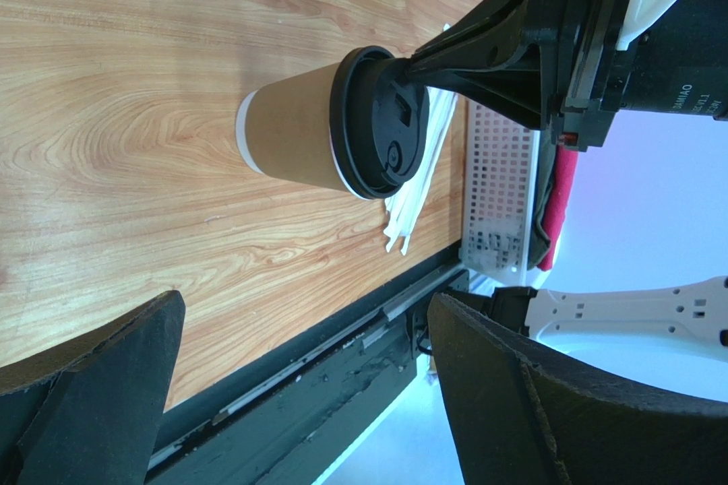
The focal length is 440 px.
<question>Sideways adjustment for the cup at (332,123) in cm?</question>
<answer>right 1.3 cm</answer>
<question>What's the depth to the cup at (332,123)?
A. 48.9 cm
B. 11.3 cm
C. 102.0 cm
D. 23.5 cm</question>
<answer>D</answer>
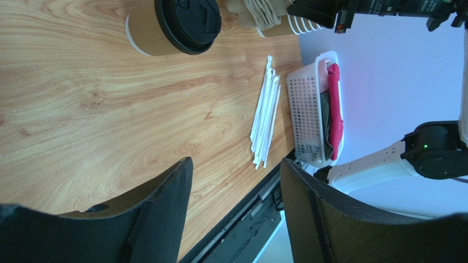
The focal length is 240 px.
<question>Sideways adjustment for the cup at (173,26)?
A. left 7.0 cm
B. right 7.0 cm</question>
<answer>A</answer>
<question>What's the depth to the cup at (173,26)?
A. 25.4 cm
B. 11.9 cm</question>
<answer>A</answer>
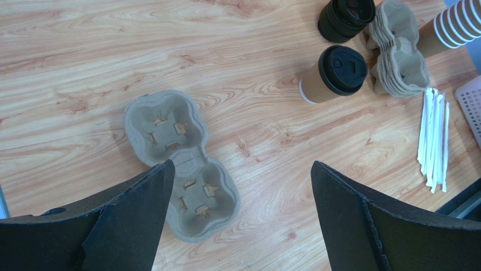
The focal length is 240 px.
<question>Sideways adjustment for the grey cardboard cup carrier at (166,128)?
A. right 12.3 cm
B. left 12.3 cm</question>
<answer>B</answer>
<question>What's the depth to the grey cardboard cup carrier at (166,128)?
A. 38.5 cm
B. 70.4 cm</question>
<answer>A</answer>
